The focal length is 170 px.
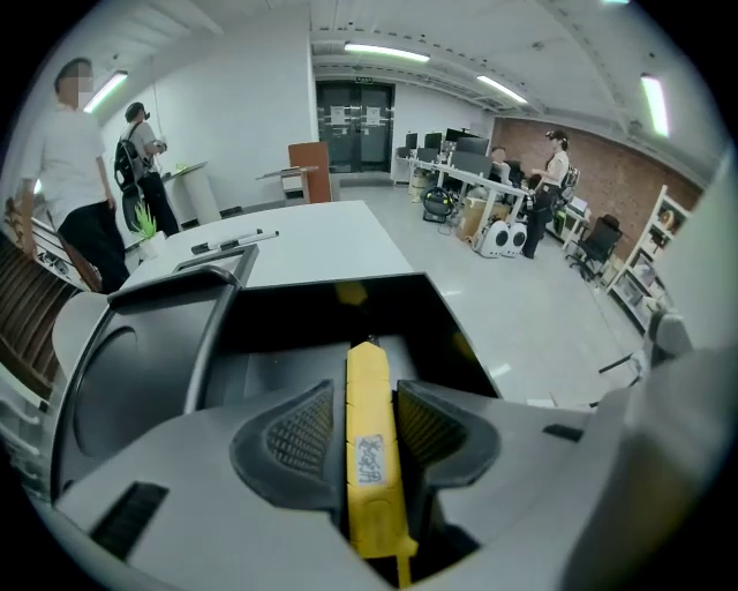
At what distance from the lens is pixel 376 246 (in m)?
0.26

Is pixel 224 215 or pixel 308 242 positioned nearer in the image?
pixel 308 242

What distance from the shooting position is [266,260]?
231mm

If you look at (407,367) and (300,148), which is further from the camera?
(300,148)

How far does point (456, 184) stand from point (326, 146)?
2.61 meters

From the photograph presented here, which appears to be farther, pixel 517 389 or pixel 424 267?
pixel 424 267

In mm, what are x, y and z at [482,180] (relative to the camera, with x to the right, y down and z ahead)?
(1299, -1316, 1547)

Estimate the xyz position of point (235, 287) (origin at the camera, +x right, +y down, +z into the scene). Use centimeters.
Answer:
(-7.7, -0.5, 8.8)

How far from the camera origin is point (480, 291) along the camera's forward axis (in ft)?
4.56

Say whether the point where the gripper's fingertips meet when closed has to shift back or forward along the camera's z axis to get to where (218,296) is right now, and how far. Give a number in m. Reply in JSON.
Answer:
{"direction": "back", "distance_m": 0.030}

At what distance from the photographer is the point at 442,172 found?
2.31 metres

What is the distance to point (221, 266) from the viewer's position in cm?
20.6

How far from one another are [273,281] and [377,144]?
5.39 metres

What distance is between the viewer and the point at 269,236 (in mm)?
275

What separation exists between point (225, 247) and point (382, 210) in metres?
2.85

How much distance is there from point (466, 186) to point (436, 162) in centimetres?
66.8

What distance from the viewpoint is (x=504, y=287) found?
1.43 meters

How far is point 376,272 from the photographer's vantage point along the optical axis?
214 millimetres

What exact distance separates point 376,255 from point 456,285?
1416 millimetres

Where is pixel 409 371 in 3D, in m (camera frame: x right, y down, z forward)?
(0.034, 0.059, 0.130)

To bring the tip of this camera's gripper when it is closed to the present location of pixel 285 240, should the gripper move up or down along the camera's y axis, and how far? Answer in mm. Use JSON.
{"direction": "up", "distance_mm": 149}

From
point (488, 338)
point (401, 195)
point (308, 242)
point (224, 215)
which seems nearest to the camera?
point (308, 242)

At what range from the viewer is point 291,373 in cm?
12.5

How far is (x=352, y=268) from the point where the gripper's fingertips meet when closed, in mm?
145

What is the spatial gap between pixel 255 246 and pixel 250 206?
2588mm

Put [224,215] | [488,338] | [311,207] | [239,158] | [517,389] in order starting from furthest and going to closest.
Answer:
1. [224,215]
2. [239,158]
3. [488,338]
4. [517,389]
5. [311,207]

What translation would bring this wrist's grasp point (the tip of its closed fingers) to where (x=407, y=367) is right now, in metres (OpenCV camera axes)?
(0.024, 0.004, 0.023)
